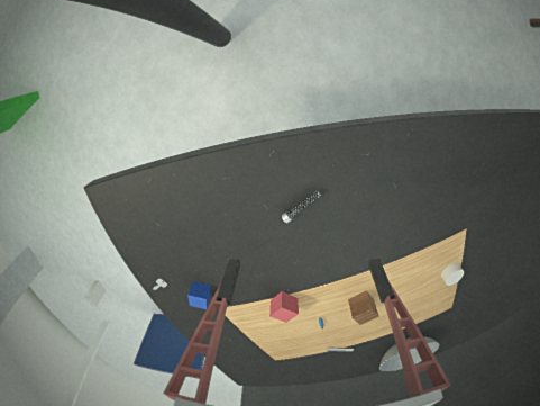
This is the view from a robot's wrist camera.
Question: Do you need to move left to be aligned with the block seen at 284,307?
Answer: Yes

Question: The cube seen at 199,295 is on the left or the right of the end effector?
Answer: Left

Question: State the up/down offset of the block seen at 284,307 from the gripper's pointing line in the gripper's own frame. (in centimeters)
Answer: Down: 18.0 cm

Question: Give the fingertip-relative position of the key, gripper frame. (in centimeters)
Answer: Left: 23.6 cm; down: 17.4 cm; forward: 11.2 cm

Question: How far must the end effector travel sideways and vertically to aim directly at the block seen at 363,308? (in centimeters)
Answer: Right: 10.7 cm; down: 19.3 cm

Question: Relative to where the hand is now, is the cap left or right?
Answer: Right

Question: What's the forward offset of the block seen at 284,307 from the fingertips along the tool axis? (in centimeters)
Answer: Around 9.1 cm

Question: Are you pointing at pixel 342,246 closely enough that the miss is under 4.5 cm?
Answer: No

